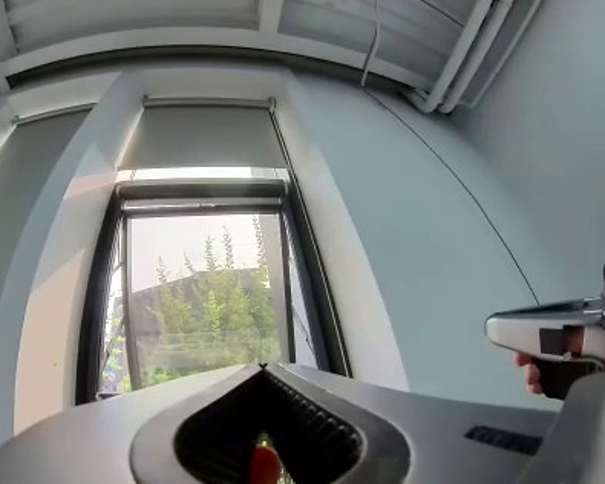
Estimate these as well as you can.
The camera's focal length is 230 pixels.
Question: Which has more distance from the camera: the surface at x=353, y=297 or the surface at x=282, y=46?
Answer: the surface at x=282, y=46

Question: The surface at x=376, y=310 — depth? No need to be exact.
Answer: 0.53 m

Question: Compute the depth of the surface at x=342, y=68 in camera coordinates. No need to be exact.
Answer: 1.43 m

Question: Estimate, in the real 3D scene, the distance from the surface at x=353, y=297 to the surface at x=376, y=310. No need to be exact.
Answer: 0.10 m

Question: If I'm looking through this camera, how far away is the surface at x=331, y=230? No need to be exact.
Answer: 0.73 m

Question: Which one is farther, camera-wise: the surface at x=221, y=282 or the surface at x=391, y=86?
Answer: the surface at x=391, y=86

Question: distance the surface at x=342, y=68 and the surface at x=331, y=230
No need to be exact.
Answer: 1.40 m

